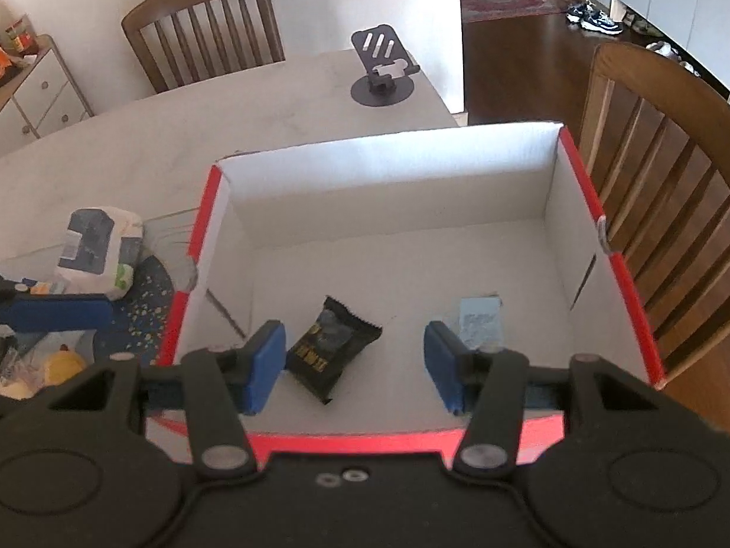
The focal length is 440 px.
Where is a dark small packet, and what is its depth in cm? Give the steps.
Location: (335, 340)
Opposite edges: (303, 383), (354, 315)
Apparent size = √((354 − 303)² + (383 − 315)²) = 85 px
Physical size ≈ 6.3 cm
Depth = focal length × physical size / apparent size = 440 × 6.3 / 85 = 32.6 cm
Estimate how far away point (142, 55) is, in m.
1.139
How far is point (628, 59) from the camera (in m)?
0.530
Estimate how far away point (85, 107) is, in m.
1.277
